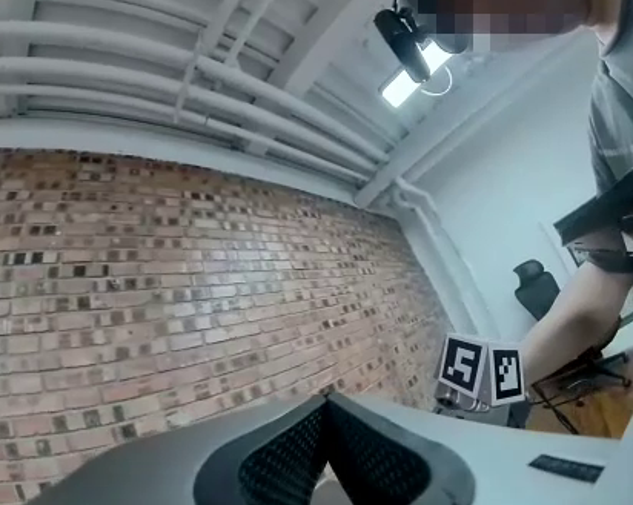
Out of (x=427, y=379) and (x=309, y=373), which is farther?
(x=427, y=379)

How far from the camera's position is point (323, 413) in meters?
0.09

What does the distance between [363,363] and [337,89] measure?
202.9cm

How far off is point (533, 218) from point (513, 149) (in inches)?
27.97

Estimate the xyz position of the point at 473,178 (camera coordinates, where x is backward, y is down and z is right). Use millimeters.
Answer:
(-2029, -781, 1578)

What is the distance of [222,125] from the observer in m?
1.25

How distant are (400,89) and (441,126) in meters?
0.82

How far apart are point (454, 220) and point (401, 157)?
84.4 cm

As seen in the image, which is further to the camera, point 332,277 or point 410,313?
point 410,313

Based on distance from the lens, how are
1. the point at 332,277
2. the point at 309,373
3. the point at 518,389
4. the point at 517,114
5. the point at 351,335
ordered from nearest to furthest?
the point at 518,389 < the point at 309,373 < the point at 351,335 < the point at 332,277 < the point at 517,114

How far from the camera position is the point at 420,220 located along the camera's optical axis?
7.749ft

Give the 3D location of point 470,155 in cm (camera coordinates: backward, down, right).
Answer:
(-204.4, -103.6, 157.1)

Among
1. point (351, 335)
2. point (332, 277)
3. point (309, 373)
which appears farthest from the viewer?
point (332, 277)

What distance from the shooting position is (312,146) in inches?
70.31

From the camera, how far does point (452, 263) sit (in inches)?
83.32

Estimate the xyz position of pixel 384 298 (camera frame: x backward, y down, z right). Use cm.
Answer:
(-168.5, 34.8, 51.9)

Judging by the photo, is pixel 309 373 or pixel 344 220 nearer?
pixel 309 373

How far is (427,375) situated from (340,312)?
931 mm

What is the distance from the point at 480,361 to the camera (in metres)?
0.19

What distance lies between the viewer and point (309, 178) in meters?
1.96

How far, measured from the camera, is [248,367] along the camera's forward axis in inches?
32.14

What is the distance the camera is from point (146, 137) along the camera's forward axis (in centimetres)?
112.3

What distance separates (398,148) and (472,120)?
717 mm
